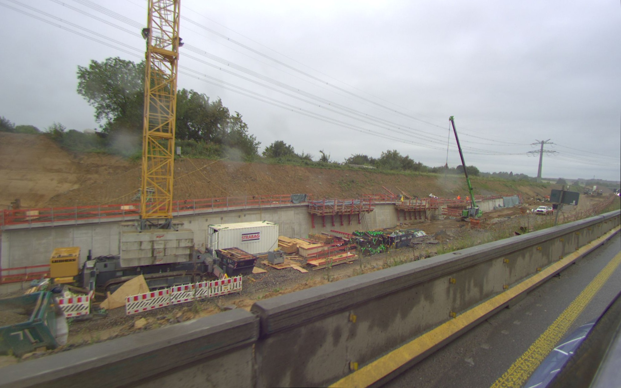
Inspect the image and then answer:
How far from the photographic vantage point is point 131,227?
21.2m

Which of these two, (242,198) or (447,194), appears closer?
(242,198)

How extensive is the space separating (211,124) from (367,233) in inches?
1347

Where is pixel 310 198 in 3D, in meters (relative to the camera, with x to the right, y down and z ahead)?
(0.60, 1.12, 46.91)

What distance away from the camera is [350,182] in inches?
2251

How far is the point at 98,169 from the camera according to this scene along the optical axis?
43576 mm

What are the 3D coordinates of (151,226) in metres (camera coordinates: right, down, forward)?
(-10.50, 2.36, 21.76)

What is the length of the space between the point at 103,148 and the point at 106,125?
4749 mm

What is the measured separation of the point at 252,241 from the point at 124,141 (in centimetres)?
3489

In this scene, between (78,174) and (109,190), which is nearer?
(109,190)

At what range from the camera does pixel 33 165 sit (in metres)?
43.5

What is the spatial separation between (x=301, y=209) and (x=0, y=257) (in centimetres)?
2881

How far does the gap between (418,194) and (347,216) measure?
26.2m

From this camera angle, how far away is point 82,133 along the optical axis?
5846 cm

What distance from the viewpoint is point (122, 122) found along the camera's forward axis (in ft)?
162

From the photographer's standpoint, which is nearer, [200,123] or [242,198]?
[242,198]

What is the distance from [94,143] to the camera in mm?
49565

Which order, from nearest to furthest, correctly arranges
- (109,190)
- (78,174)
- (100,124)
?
1. (109,190)
2. (78,174)
3. (100,124)

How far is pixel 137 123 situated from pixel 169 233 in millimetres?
45373

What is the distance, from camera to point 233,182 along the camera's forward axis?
43148 mm

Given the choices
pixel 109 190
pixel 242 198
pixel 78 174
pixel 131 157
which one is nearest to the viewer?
pixel 109 190

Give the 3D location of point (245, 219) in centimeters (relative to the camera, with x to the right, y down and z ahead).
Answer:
(-705, 324, 3680)

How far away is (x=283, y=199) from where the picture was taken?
142 feet
